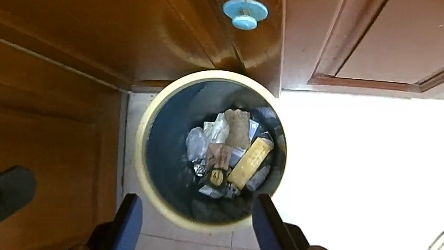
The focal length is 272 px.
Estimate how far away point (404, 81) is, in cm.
38.5
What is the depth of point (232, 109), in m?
0.57
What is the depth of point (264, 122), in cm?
55.3
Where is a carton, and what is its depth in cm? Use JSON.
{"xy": [249, 160], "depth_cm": 55.7}
